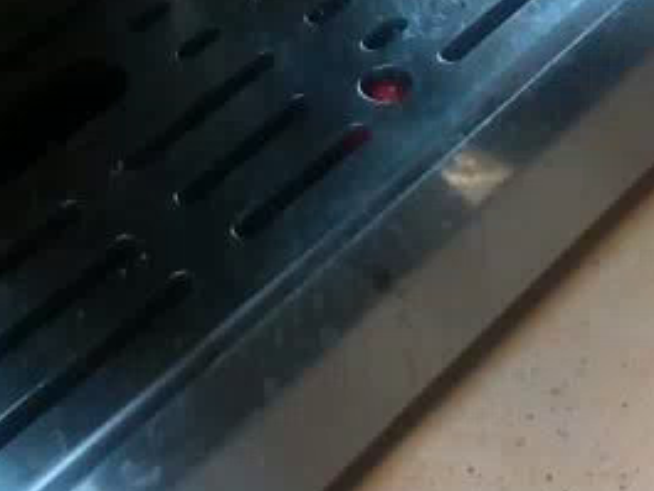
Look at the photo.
How far is point (625, 186) from where the picture was taken? Answer in cm. Round it.
Answer: Roughly 32 centimeters
How far is point (166, 282) from where the picture was taken? Answer in cm. Round it.
Answer: Roughly 27 centimeters
How far is point (30, 302) from where the picture was taken? Answer in cm. Round it.
Answer: Roughly 27 centimeters
